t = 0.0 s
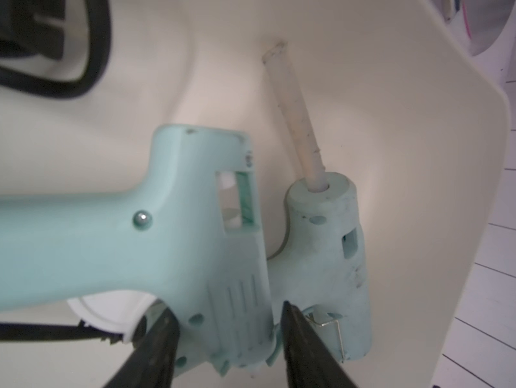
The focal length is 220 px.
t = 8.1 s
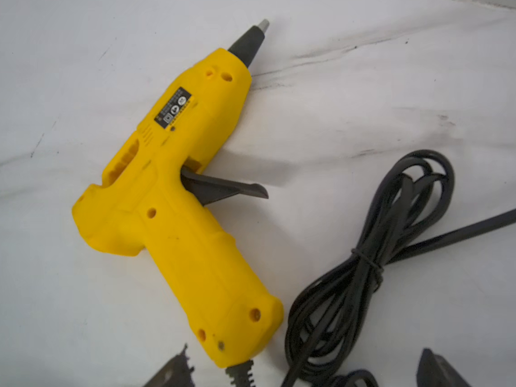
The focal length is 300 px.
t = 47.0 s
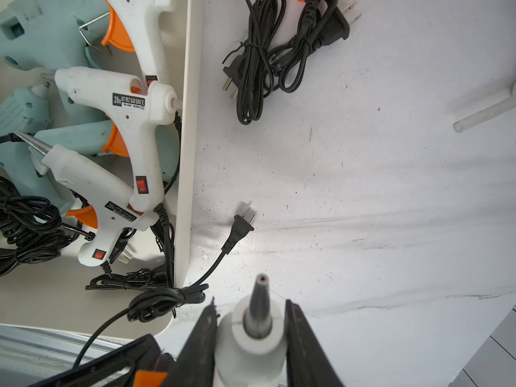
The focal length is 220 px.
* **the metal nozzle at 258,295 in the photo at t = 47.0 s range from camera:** 76 mm
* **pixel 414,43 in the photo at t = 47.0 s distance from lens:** 230 mm
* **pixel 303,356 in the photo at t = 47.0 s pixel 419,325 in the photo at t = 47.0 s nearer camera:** pixel 303,356 in the photo at t = 47.0 s
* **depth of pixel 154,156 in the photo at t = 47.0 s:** 194 mm
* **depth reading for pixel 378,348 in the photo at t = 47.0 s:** 349 mm
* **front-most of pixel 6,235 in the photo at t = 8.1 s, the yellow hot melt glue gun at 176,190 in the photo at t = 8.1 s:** the yellow hot melt glue gun at 176,190 in the photo at t = 8.1 s
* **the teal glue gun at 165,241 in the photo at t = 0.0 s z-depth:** 72 mm
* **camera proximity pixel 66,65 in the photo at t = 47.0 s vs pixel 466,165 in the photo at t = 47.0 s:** pixel 66,65 in the photo at t = 47.0 s
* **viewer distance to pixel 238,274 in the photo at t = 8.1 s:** 123 mm
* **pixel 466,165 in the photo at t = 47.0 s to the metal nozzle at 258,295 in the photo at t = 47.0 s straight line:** 324 mm
